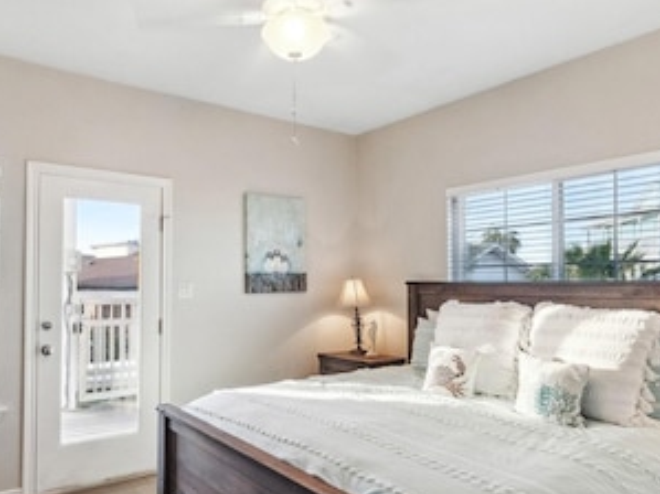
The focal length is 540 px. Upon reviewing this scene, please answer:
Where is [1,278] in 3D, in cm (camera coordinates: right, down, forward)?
(-192, 19, 294)

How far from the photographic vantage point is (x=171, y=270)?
3671 mm

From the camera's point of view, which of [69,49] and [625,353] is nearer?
[625,353]

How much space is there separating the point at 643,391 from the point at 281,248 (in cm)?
262

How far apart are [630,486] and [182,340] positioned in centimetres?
277

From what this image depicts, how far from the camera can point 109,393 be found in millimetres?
3354

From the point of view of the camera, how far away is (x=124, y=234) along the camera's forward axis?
3.47m

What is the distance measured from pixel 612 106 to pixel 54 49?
3.18 meters

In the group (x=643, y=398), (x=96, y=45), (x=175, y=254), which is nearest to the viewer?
(x=643, y=398)

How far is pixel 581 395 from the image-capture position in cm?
241

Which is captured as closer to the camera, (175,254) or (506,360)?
(506,360)

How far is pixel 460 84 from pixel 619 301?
1.70 metres

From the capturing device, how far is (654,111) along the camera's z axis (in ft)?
10.5

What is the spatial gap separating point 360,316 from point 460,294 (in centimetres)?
109

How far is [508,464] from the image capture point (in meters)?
1.80

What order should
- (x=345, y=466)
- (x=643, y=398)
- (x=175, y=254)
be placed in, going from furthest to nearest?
1. (x=175, y=254)
2. (x=643, y=398)
3. (x=345, y=466)

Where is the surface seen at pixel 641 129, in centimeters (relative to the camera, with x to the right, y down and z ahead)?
(166, -62, 325)

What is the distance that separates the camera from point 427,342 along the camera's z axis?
3602 mm

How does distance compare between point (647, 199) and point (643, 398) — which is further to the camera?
point (647, 199)

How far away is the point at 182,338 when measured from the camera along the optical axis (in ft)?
12.2

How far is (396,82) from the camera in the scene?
3.76m

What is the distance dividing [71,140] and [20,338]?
126cm

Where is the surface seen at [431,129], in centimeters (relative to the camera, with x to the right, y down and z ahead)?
(73, -87, 434)
